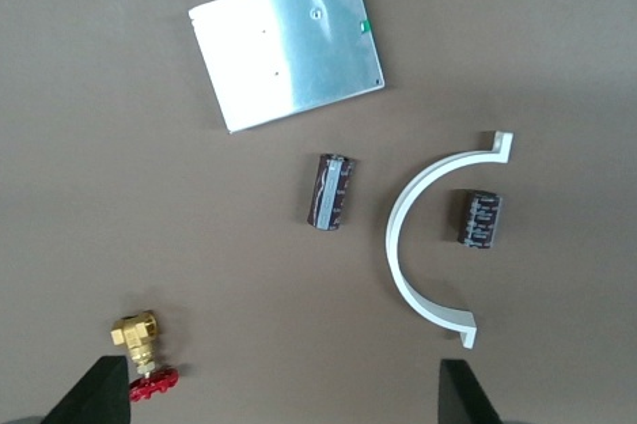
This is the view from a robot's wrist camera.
Question: One person says the electrolytic capacitor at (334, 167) is left of the white curved bracket in the camera view; another says right. Which word did the correct person use: left or right? Format: JSON
Answer: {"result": "left"}

Question: If the image centre were the origin and the x-axis pointed left, would the brass fitting's x value be negative or positive? Format: JSON
Answer: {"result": "positive"}

Question: If a laser pointer's dot moved from the electrolytic capacitor to the white curved bracket on a screen displaying this picture, would it travel left or right? Format: JSON
Answer: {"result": "right"}

Question: If the image is read out row by row starting from the top, is the electrolytic capacitor reached before the brass fitting? Format: JSON
Answer: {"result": "yes"}

Question: In pixel coordinates where y counts downward from the top row, which of the brass fitting or the electrolytic capacitor has the smaller y value? Format: JSON
Answer: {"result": "the electrolytic capacitor"}

Question: To slide the brass fitting to the horizontal centre of the photo, which way should it move, right or left? Format: JSON
Answer: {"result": "right"}

